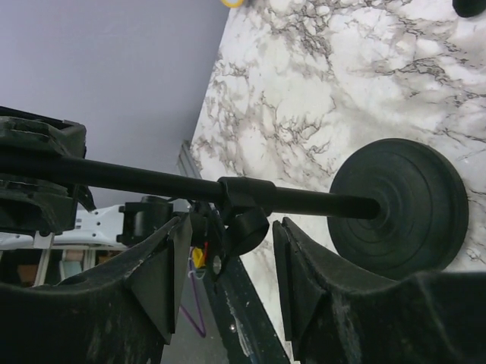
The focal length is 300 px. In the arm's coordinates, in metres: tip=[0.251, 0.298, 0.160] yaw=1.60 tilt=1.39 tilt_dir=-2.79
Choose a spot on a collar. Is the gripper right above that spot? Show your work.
Collar: at (243, 199)
Going straight down, the gripper lands at: (233, 223)
Error right in the picture ≈ 0.001 m
Error up in the picture ≈ 0.013 m
Picture right, in the arm's axes = (cos(yaw), sin(yaw)) = (cos(1.60), sin(1.60)) = (-0.029, 1.000)
Picture up, in the arm's axes = (-sin(yaw), cos(yaw)) = (-1.000, -0.029)
Move = error right × picture right + error up × picture up = 0.001 × (-0.029, 1.000) + 0.013 × (-1.000, -0.029) = (-0.013, 0.001) m
Target = tip + move = (0.251, 0.298) + (-0.013, 0.001) = (0.238, 0.299) m
Length of the move = √((-0.013)² + 0.001²) = 0.013 m
Lined up (within 0.02 m)? 0.013 < 0.02, so yes
